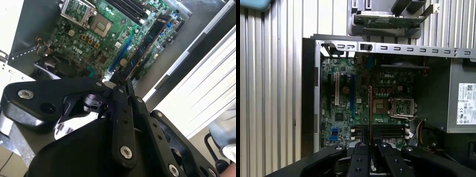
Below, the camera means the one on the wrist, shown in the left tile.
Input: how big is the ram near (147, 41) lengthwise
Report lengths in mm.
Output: 74
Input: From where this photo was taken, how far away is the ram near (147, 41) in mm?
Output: 149
